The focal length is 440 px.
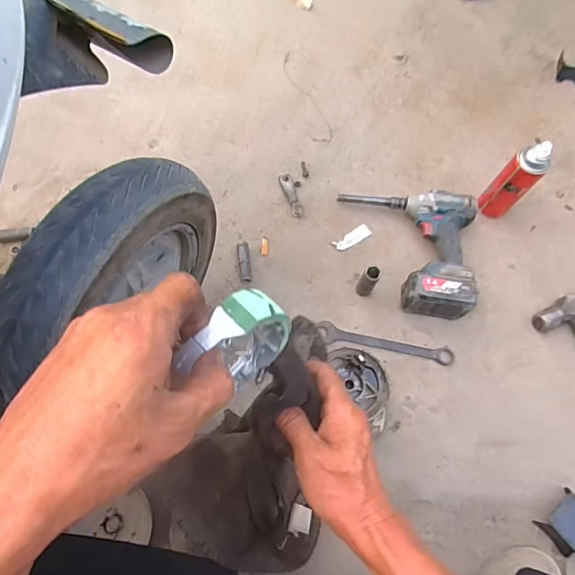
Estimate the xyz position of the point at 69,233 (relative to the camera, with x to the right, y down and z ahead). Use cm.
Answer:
(-20.8, -5.1, 40.7)

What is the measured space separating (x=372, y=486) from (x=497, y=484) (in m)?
0.500

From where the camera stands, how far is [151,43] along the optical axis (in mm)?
565

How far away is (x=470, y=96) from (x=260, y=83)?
1.517ft

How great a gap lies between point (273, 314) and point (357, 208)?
0.668 metres

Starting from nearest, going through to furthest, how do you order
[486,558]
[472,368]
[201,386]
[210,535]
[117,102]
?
[201,386], [210,535], [486,558], [472,368], [117,102]

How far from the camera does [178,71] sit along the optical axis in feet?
3.297

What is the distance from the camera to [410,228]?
0.896 metres

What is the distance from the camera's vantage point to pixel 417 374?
0.788 meters

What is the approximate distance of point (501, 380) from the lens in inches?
31.14

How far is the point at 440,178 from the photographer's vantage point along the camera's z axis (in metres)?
0.951

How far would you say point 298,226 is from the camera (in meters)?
0.878

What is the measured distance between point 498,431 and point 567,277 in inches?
13.14

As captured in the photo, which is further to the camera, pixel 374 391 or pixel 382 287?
pixel 382 287

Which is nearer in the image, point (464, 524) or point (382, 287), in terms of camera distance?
point (464, 524)

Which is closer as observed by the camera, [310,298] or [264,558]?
[264,558]

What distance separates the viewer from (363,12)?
110.3 centimetres

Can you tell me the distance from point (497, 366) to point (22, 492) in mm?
792

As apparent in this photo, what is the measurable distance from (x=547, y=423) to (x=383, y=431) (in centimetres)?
28.3

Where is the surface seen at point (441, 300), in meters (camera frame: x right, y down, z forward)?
(0.262, 0.024, 0.775)

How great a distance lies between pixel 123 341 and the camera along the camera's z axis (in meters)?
0.193

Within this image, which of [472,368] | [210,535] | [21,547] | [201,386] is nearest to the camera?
[21,547]

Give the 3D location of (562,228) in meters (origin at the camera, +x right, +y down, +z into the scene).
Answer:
(0.533, -0.111, 0.910)
